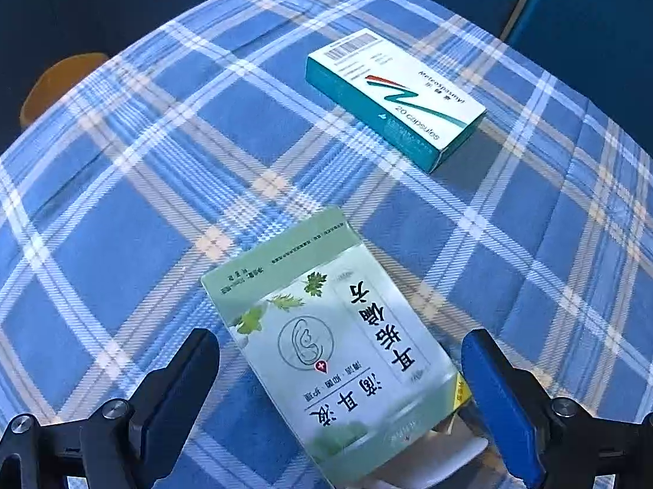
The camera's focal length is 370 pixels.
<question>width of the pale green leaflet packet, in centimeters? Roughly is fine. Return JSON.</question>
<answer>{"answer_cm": 5}</answer>
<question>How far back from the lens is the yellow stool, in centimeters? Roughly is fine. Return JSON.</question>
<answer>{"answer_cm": 62}</answer>
